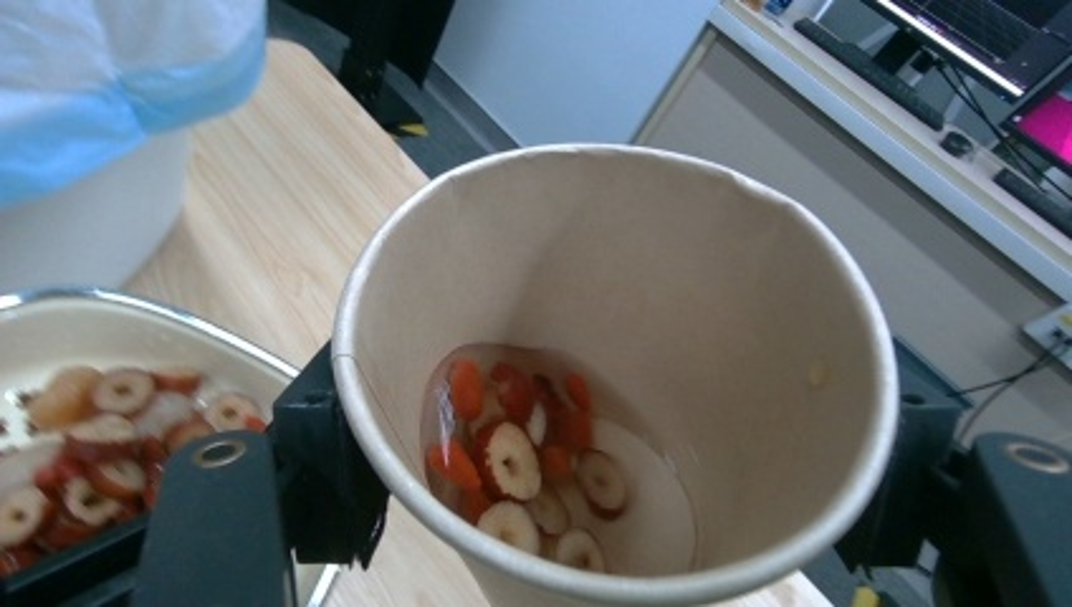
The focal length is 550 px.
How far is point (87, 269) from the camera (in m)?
0.285
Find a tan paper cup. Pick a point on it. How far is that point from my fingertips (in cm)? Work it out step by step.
Where the fingertips would meet: pixel (577, 345), depth ≈ 11.2 cm
Tan paper cup: pixel (615, 256), depth ≈ 12.3 cm
Ahead = object depth − fingertip depth = 12.3 − 11.2 = 1.1 cm
Right of the fingertips ≈ 0.9 cm
Down from the fingertips ≈ -1.9 cm
Total distance = √(ahead² + right² + down²) = √(1.1² + 0.9² + (-1.9)²) = 2.4 cm
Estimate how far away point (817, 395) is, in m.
0.084
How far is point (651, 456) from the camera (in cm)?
14.4
